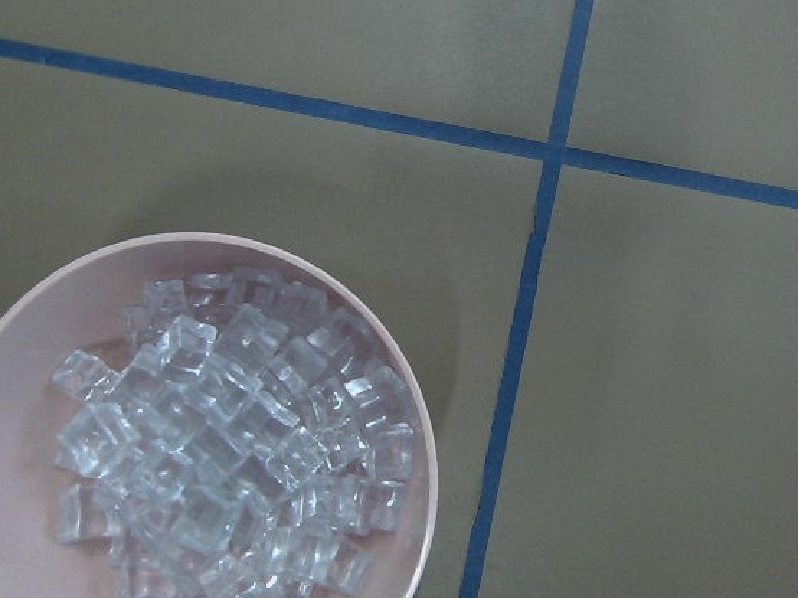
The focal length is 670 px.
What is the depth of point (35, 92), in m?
0.369
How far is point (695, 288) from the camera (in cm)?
36.2
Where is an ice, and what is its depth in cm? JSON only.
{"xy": [85, 376], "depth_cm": 31.4}
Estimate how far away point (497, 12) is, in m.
0.368
